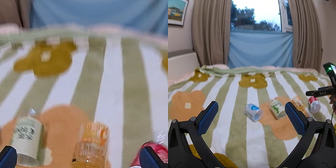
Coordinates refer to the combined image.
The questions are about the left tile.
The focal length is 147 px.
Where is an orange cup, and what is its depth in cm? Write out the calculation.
Pixel: (90, 148)
Opposite edges: (75, 145), (107, 150)
Size in the image = sqrt((107 - 75)**2 + (150 - 145)**2) = 32 px
True size ~ 5.4 cm
Distance = focal length * true size / size in the image = 147 * 5.4 / 32 = 24.8 cm
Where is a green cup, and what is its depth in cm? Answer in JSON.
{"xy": [29, 139], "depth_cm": 25.4}
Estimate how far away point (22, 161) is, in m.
0.266
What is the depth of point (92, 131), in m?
0.245
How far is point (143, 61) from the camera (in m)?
0.441
